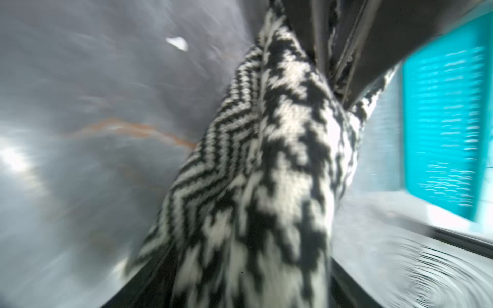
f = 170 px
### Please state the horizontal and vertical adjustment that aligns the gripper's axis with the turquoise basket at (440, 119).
You'd go 35.7 cm right and 0.0 cm up.

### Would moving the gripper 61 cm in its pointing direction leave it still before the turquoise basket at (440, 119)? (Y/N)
N

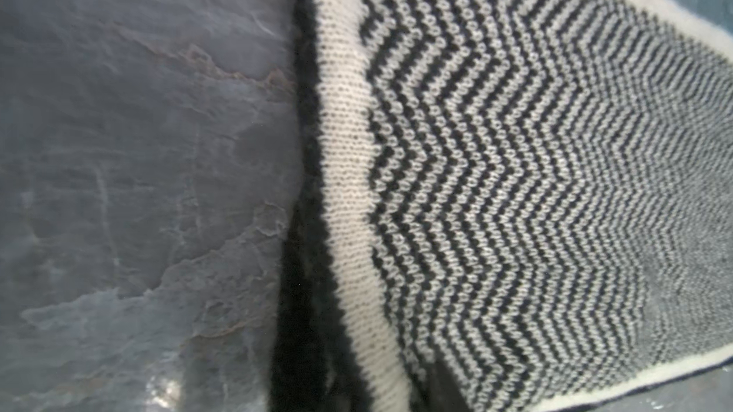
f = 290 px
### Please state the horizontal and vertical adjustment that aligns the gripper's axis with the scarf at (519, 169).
You'd go 5.8 cm right and 4.2 cm up.

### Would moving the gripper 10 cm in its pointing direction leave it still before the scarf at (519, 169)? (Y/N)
N

